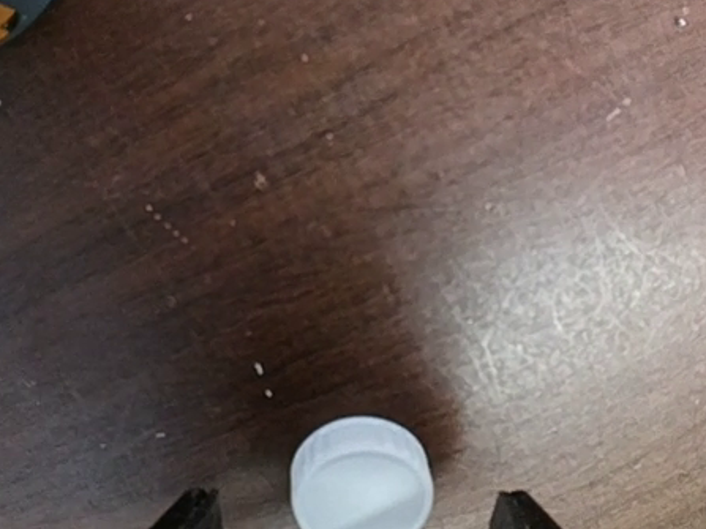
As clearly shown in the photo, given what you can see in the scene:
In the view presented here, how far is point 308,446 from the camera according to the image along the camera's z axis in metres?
0.107

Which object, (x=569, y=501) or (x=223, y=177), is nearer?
(x=223, y=177)

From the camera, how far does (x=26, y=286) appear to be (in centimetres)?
10.0

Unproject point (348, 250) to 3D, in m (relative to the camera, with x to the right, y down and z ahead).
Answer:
(-0.001, -0.003, 0.102)

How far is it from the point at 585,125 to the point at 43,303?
0.395 feet

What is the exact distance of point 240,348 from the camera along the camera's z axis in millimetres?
105

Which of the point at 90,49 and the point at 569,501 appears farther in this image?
the point at 569,501

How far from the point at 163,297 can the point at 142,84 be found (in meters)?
0.042

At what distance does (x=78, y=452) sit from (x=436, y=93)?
4.42 inches

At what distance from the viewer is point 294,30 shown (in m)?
0.093

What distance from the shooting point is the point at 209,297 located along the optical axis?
4.05 inches

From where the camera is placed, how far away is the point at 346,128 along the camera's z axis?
9.8cm

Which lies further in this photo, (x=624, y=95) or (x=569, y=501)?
(x=569, y=501)

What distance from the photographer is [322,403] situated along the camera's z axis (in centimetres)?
10.9

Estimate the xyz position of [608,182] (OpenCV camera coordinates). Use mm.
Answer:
(54, -17, 102)

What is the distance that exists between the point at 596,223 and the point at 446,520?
77mm

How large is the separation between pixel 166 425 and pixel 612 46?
0.126 meters

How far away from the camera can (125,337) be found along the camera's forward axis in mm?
104

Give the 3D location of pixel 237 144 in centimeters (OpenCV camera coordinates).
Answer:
(-2.2, -2.3, 9.7)

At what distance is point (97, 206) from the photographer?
9.8cm
